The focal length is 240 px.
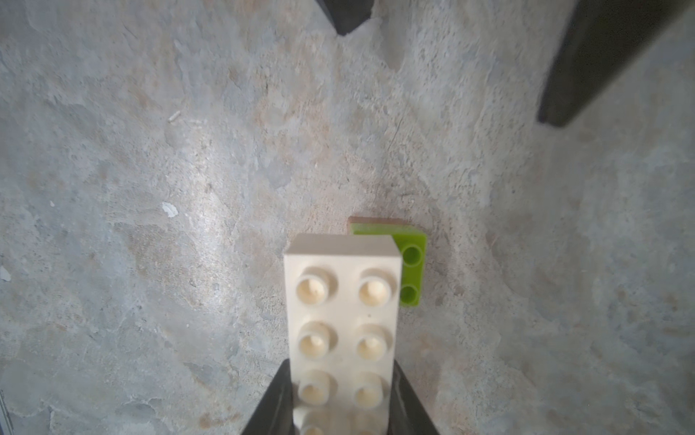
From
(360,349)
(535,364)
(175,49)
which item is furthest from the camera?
(535,364)

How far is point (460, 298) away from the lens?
0.505ft

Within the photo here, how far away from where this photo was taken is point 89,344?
0.155m

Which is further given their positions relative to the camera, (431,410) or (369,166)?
(431,410)

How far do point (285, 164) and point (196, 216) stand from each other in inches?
2.34

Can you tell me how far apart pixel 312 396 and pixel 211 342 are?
0.112m

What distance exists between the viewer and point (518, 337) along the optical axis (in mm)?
160

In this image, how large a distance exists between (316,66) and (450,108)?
7.6 cm

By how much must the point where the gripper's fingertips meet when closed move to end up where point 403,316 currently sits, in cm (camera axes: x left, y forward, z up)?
(-4.2, 6.0, 0.0)

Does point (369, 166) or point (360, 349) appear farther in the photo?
point (369, 166)

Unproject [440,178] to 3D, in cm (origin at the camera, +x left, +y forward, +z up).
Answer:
(-6.0, 14.1, 2.8)

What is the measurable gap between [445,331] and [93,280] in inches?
8.67

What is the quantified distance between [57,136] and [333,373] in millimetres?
185

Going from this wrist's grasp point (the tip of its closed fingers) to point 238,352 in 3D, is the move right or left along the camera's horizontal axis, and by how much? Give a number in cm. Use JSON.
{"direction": "left", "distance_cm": 6.4}

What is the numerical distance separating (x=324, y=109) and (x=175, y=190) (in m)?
0.094

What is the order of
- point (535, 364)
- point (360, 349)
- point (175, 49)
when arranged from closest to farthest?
1. point (360, 349)
2. point (175, 49)
3. point (535, 364)

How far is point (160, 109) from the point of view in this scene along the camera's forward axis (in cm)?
13.2

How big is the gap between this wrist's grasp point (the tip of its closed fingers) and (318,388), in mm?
26

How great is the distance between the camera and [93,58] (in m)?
0.127

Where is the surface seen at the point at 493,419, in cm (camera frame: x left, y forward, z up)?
(-11.0, 17.1, -12.4)

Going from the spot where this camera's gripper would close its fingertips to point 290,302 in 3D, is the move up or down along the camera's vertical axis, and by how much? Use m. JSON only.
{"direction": "up", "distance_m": 0.032}

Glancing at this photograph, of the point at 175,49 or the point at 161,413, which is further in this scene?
the point at 161,413

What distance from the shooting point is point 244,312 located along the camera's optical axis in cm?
15.3

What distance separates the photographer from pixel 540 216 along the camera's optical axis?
0.146 metres

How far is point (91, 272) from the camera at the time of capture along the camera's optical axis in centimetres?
14.7

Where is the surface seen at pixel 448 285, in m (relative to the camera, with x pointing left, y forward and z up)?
(-0.070, 0.152, -0.032)

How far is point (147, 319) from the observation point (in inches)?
6.01
